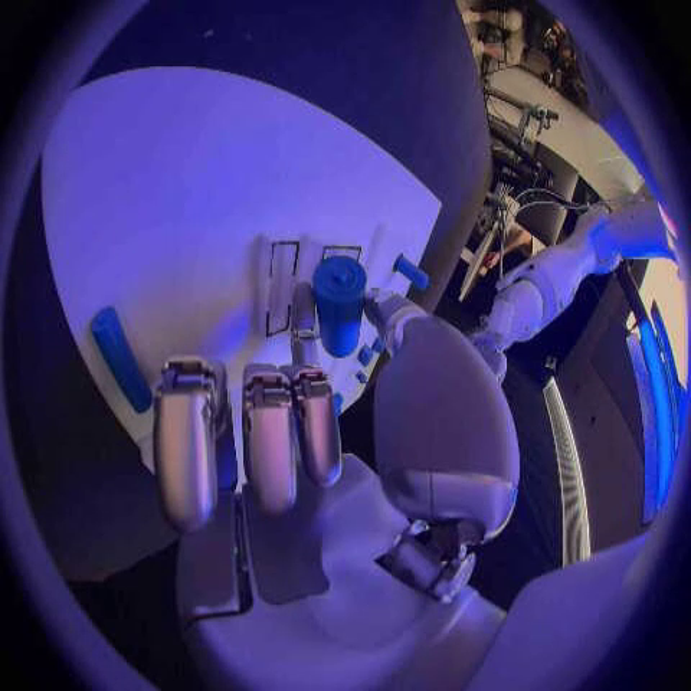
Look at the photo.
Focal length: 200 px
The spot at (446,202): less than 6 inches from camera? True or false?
False.
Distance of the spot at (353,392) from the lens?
15.9 inches.
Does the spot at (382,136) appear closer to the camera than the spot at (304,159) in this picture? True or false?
False.
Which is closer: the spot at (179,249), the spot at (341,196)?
The spot at (179,249).
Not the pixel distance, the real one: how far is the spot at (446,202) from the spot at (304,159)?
11.4 inches.
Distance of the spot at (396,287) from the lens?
10.7 inches.
